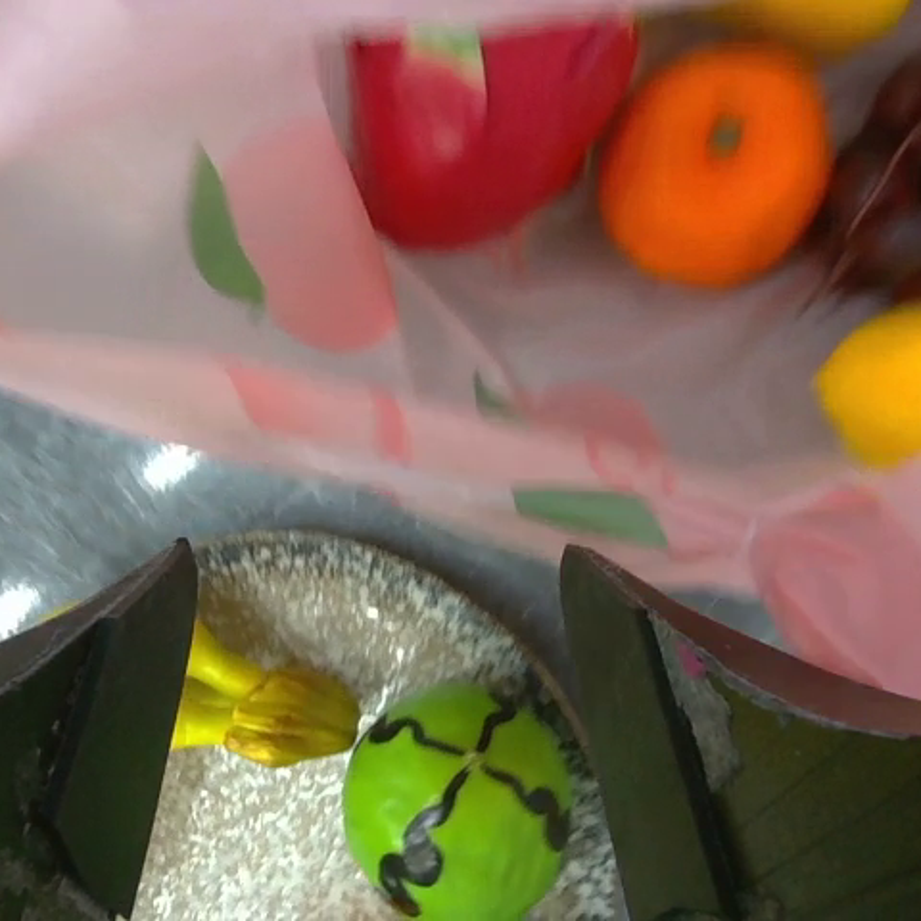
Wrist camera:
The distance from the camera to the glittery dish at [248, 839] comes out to 338 millimeters.
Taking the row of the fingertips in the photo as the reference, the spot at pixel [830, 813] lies below it.
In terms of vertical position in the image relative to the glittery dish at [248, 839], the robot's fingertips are further up.
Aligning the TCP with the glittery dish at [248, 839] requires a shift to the left.
